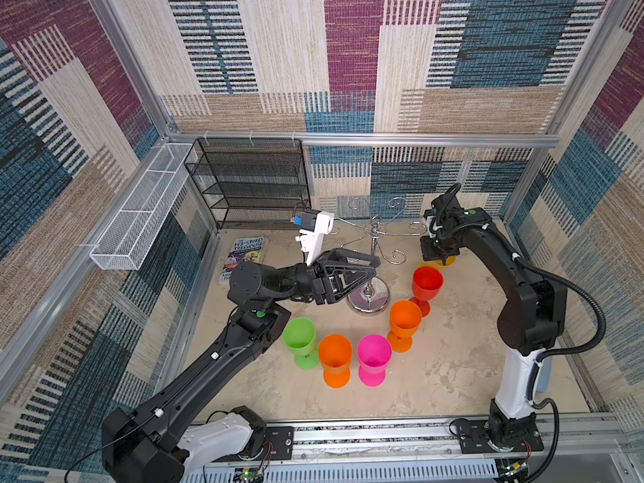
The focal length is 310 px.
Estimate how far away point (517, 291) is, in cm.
51.9
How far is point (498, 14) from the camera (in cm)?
73.9
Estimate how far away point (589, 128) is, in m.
0.840
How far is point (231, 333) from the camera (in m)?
0.497
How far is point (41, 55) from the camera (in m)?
0.569
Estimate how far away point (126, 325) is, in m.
0.779
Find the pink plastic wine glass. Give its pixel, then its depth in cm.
(373, 355), 79.7 cm
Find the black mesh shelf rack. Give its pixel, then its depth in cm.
(263, 183), 112.4 cm
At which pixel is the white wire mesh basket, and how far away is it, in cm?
(120, 246), 71.1 cm
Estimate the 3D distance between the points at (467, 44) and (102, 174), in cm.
95.0
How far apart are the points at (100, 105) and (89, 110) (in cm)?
4.0
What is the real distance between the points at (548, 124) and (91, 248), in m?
1.275
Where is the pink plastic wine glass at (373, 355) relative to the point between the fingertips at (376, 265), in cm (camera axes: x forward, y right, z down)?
30.0, 1.9, 24.9
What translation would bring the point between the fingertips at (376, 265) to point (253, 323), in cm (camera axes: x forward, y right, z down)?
1.6, -20.5, 9.7
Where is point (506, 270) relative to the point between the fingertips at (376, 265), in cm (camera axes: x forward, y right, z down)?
6.9, 24.8, 1.3
